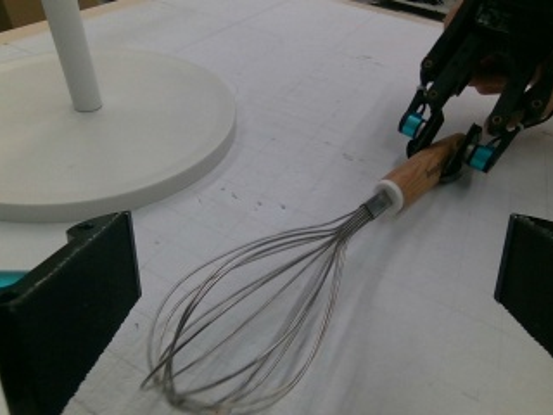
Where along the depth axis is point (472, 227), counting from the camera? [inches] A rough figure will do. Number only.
9
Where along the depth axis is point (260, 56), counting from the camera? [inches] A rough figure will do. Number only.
15
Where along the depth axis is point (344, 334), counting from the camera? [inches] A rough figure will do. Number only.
7
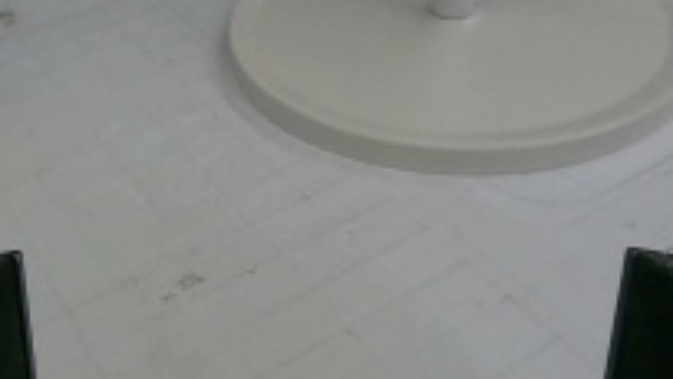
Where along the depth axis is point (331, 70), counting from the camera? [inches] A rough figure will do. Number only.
12
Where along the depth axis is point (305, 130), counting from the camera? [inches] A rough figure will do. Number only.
12
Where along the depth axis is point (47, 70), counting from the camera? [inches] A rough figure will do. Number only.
14
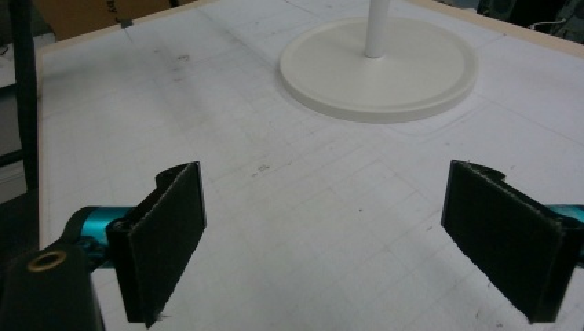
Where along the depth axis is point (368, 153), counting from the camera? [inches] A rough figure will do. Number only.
9
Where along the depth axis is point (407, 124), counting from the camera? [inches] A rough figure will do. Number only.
10
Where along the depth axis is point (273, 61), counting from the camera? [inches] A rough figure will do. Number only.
14
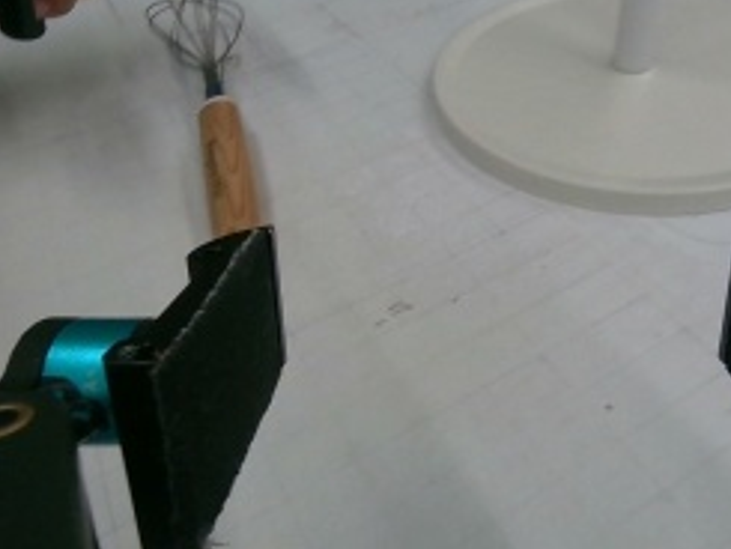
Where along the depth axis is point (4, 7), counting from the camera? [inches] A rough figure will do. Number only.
10
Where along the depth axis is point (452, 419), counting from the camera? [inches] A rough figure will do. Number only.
8
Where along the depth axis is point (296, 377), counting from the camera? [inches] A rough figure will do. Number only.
9
